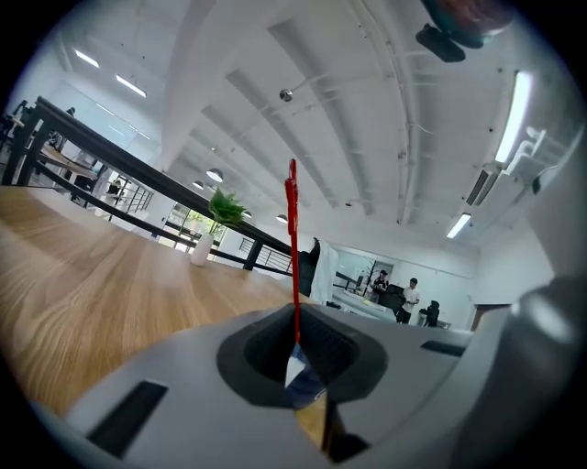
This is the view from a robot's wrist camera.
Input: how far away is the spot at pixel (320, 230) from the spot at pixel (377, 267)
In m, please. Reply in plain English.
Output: The segment joining the spot at pixel (377, 267) and the spot at pixel (320, 230) has a length of 2.79m.
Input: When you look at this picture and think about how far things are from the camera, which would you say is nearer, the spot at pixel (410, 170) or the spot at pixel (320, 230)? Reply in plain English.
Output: Looking at the spot at pixel (410, 170) and the spot at pixel (320, 230), the camera sits closer to the spot at pixel (410, 170).
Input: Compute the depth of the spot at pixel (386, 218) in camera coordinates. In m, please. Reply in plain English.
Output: The estimated depth of the spot at pixel (386, 218) from the camera is 4.59m.
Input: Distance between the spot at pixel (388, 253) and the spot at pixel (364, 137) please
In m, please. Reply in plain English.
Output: Measured point to point, the spot at pixel (388, 253) and the spot at pixel (364, 137) are 3.74m apart.
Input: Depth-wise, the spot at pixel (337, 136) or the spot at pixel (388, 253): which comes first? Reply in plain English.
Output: In the depth comparison of the spot at pixel (337, 136) and the spot at pixel (388, 253), the closer one is the spot at pixel (337, 136).
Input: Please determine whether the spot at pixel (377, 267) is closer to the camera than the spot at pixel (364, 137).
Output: No
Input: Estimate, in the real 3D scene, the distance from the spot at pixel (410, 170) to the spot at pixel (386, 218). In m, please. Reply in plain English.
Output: The spot at pixel (410, 170) and the spot at pixel (386, 218) sit about 2.71m from each other.
